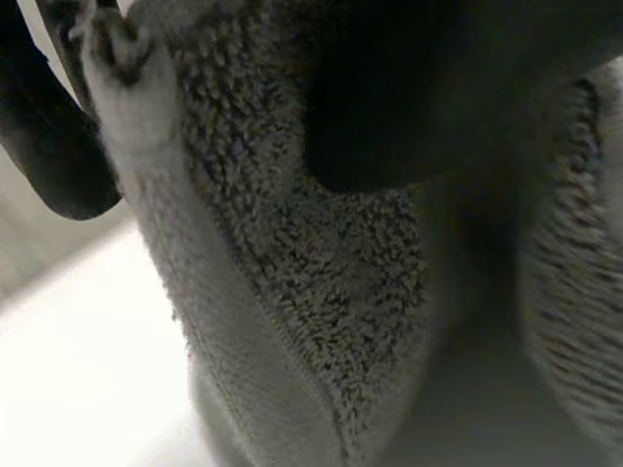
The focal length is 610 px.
Any idea how far the surface at 116,265 is from the surface at 151,408?
9.7 inches
From the camera's point of view, which is nearer: the surface at 5,329 or the surface at 64,263?
the surface at 5,329
As seen in the photo, which lies farther from the camera: the surface at 153,399 or the surface at 134,298?
the surface at 134,298
Of the surface at 151,408 and the surface at 24,284, which lies nearer to the camera?
the surface at 151,408
what depth is the surface at 116,265 at
21.7 inches
